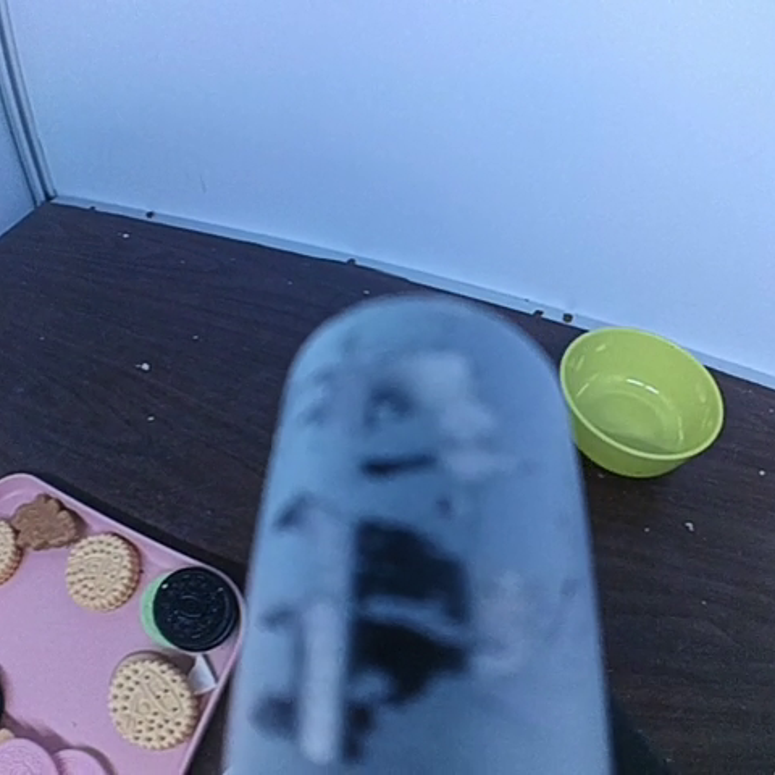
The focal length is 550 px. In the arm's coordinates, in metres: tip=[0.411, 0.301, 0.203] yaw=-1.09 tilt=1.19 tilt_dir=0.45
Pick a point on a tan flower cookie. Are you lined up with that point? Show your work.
Tan flower cookie: at (46, 525)
Where the gripper would land if it went straight down: (438, 759)
Gap right in the image ≈ -0.247 m
Gap up in the image ≈ 0.099 m
Image right, in the arm's axes = (cos(yaw), sin(yaw)) = (cos(-1.09), sin(-1.09)) = (0.462, -0.887)
Image up, in the arm's axes = (-sin(yaw), cos(yaw)) = (0.887, 0.462)
Move = gap right * image right + gap up * image up = -0.247 * (0.462, -0.887) + 0.099 * (0.887, 0.462) = (-0.026, 0.265) m
Target = tip + move = (0.411, 0.301) + (-0.026, 0.265) = (0.385, 0.566) m
Length of the move = sqrt((-0.026)^2 + 0.265^2) = 0.266 m
Lined up (within 0.02 m)? 0.266 >= 0.02, so no
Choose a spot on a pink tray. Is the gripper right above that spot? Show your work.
Pink tray: at (52, 653)
Where the gripper would land if it went straight down: (438, 759)
Gap right in the image ≈ -0.220 m
Gap up in the image ≈ 0.023 m
Image right, in the arm's axes = (cos(yaw), sin(yaw)) = (cos(-1.09), sin(-1.09)) = (0.462, -0.887)
Image up, in the arm's axes = (-sin(yaw), cos(yaw)) = (0.887, 0.462)
Move = gap right * image right + gap up * image up = -0.220 * (0.462, -0.887) + 0.023 * (0.887, 0.462) = (-0.081, 0.206) m
Target = tip + move = (0.411, 0.301) + (-0.081, 0.206) = (0.330, 0.507) m
Length of the move = sqrt((-0.081)^2 + 0.206^2) = 0.221 m
Lined up (within 0.02 m)? 0.221 >= 0.02, so no
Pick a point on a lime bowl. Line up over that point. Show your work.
Lime bowl: at (645, 402)
Where the gripper would land if it went straight down: (438, 759)
Gap right in the image ≈ 0.146 m
Gap up in the image ≈ 0.230 m
Image right, in the arm's axes = (cos(yaw), sin(yaw)) = (cos(-1.09), sin(-1.09)) = (0.462, -0.887)
Image up, in the arm's axes = (-sin(yaw), cos(yaw)) = (0.887, 0.462)
Move = gap right * image right + gap up * image up = 0.146 * (0.462, -0.887) + 0.230 * (0.887, 0.462) = (0.271, -0.023) m
Target = tip + move = (0.411, 0.301) + (0.271, -0.023) = (0.682, 0.278) m
Length of the move = sqrt(0.271^2 + (-0.023)^2) = 0.272 m
Lined up before moving (within 0.02 m)? 0.272 >= 0.02, so no
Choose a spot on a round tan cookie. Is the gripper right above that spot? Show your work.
Round tan cookie: at (102, 573)
Where the gripper would land if it went straight down: (438, 759)
Gap right in the image ≈ -0.194 m
Gap up in the image ≈ 0.075 m
Image right, in the arm's axes = (cos(yaw), sin(yaw)) = (cos(-1.09), sin(-1.09)) = (0.462, -0.887)
Image up, in the arm's axes = (-sin(yaw), cos(yaw)) = (0.887, 0.462)
Move = gap right * image right + gap up * image up = -0.194 * (0.462, -0.887) + 0.075 * (0.887, 0.462) = (-0.023, 0.207) m
Target = tip + move = (0.411, 0.301) + (-0.023, 0.207) = (0.388, 0.508) m
Length of the move = sqrt((-0.023)^2 + 0.207^2) = 0.208 m
Lined up (within 0.02 m)? 0.208 >= 0.02, so no
